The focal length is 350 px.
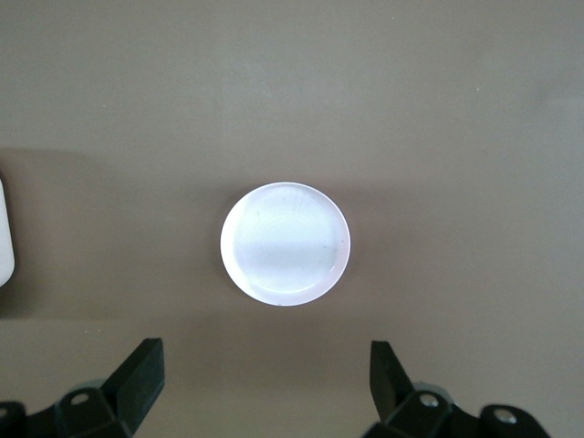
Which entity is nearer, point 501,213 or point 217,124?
point 217,124

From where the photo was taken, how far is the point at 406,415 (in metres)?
0.099

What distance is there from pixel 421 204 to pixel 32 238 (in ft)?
1.873

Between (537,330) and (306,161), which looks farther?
(537,330)

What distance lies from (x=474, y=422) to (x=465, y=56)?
489 mm

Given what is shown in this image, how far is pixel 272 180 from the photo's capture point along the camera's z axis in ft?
1.637

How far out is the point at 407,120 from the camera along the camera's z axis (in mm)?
483

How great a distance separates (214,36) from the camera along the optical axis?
454 mm

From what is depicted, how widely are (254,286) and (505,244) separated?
0.382 metres

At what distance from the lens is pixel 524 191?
1.667ft

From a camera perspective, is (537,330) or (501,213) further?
(537,330)

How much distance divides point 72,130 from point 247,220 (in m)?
0.268

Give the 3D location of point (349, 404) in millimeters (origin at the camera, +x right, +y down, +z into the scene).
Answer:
(93, 308, 588)

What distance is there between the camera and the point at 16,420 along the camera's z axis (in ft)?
0.316

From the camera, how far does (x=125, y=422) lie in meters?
0.117

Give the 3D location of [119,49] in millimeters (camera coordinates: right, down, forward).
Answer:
(-227, -223, 456)

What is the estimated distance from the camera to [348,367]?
0.571m
